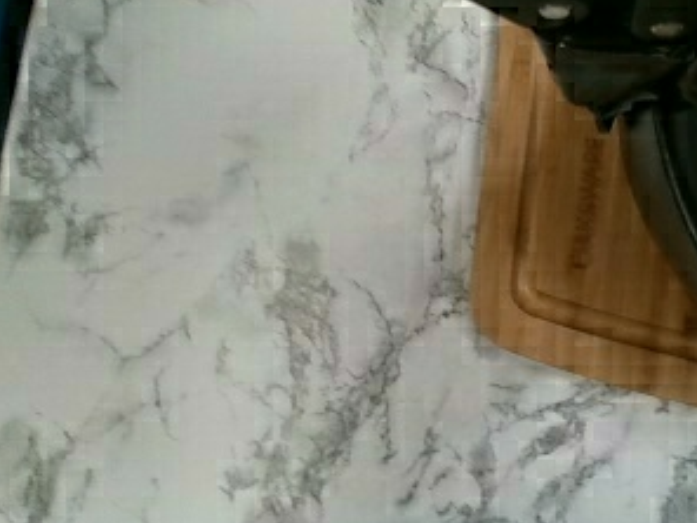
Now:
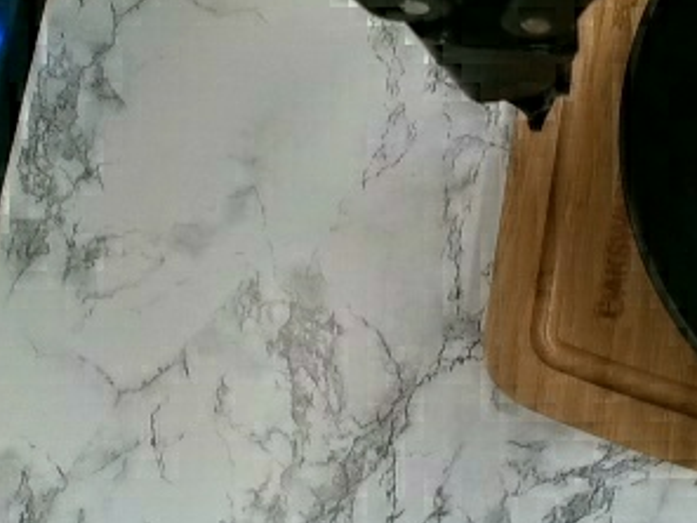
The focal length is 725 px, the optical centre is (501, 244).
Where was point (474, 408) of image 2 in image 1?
[459, 357]
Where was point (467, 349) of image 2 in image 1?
[451, 305]
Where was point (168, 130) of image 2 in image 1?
[162, 113]
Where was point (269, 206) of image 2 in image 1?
[262, 181]
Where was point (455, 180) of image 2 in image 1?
[436, 152]
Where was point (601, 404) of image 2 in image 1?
[574, 344]
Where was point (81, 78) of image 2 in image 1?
[74, 66]
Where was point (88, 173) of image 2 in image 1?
[84, 155]
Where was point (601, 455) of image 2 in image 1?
[574, 392]
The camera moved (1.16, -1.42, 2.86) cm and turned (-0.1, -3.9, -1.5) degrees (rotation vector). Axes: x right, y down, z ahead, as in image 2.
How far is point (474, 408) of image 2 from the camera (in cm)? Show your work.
Same point in image 1: (459, 357)
Lens distortion: small
Corrected for the turn = (459, 357) rotated by (0.1, 3.9, 1.5) degrees = (505, 355)
Shift in y = 355 - 408 = -53 px
Pixels from centre = 355 - 244 = 111 px
Depth = (focal length * move down - pixels from centre * move ahead) / shift = (725 * (-1.42) - 111 * 2.86) / (-53) = (-1029.5 - 317.46) / (-53) = -1346.96 / (-53) = 25.4 cm
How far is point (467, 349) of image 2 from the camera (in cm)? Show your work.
Same point in image 1: (451, 305)
Lens distortion: small
Corrected for the turn = (451, 305) rotated by (0.1, 3.9, 1.5) degrees = (499, 303)
Shift in y = 303 - 349 = -46 px
Pixels from centre = 303 - 244 = 59 px
Depth = (focal length * move down - pixels from centre * move ahead) / shift = (725 * (-1.42) - 59 * 2.86) / (-46) = (-1029.5 - 168.74) / (-46) = -1198.24 / (-46) = 26.0 cm
